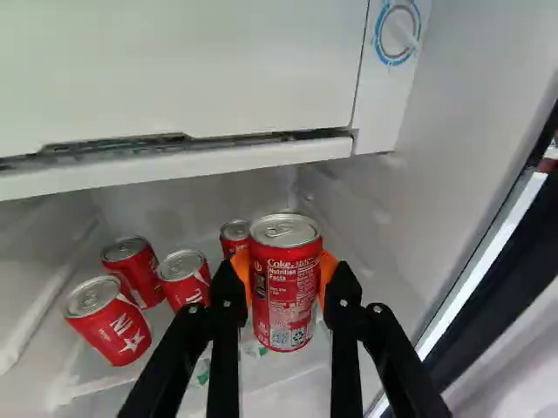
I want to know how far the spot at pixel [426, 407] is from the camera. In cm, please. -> Close to 7.6 centimetres.
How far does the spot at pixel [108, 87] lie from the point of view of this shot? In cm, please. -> 10.9 centimetres, roughly.
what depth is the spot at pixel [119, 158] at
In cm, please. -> The depth is 13.5 centimetres.
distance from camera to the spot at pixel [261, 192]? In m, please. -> The depth is 0.467 metres.
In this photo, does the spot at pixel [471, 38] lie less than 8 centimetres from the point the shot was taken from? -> No.
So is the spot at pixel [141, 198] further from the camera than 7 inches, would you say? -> Yes.
